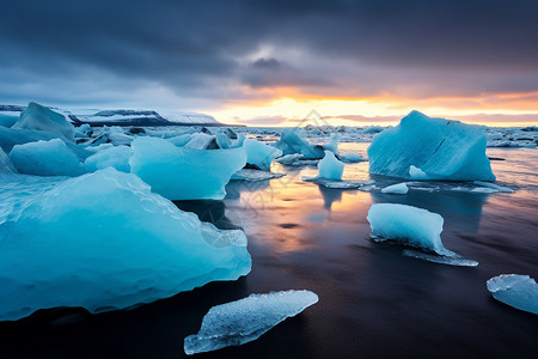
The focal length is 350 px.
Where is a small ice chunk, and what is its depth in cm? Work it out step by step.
Location: (246, 320)
Endpoints: (184, 344), (315, 293)
Apparent size = √((315 - 184)² + (344 - 293)²) = 141 px
Actual size ≈ 55.0 cm
Distance from the camera = focal length · actual size / apparent size = 350 · 55.0 / 141 = 136.5 cm
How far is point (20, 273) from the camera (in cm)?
137.1
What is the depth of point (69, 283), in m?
1.420
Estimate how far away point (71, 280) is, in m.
1.419
